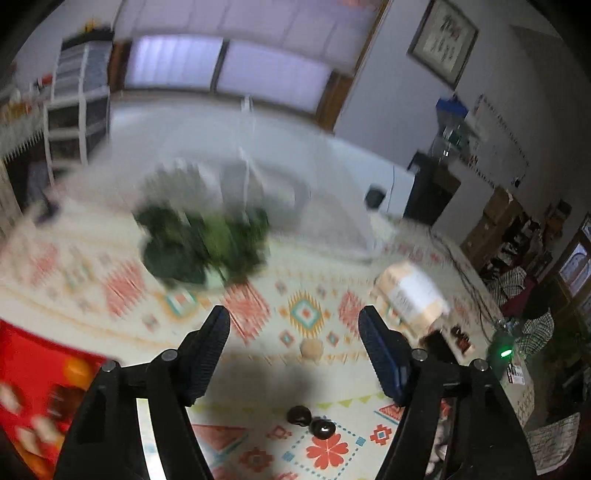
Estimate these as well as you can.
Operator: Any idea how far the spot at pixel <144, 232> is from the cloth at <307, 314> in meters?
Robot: ~0.308 m
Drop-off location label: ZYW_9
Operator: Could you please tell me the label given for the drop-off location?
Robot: ZYW_9
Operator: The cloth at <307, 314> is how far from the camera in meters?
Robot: ~0.332 m
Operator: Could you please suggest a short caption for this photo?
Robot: Robot gripper above a cluttered table
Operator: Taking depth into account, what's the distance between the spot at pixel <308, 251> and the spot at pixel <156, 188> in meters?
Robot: ~0.330 m
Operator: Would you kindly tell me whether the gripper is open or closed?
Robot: Open
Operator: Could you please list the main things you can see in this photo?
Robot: A black gripper, a patterned tablecloth, leafy greens by a clear plastic covering, two small dark round objects, a red area holding various items, and a framed picture on the wall.
